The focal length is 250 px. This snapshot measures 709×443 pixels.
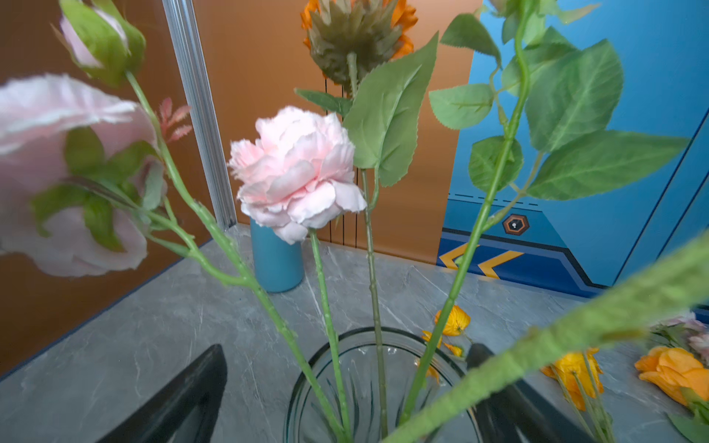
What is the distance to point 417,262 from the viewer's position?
0.582 meters

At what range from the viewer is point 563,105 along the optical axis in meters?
0.133

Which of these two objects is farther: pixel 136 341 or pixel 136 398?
pixel 136 341

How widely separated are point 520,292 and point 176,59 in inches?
34.82

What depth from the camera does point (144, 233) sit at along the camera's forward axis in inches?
4.88

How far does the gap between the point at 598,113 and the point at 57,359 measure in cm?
67.0

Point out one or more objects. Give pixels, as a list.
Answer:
- clear glass vase (301,384)

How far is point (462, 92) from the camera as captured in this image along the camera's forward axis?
190 millimetres

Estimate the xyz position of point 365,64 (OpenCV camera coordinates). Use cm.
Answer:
(1.6, -11.5, 20.3)

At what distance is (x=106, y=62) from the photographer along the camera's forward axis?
11.2cm

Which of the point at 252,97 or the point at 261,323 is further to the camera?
the point at 252,97

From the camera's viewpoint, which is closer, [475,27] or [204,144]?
[475,27]

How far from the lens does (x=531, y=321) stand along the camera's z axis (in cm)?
43.3

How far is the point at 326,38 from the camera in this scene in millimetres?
186

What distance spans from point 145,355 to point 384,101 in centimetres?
48.3

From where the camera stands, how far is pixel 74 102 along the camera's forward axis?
91 mm

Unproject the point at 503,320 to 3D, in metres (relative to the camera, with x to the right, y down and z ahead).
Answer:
(0.275, 0.174, 0.435)

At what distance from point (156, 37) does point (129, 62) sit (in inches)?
23.12
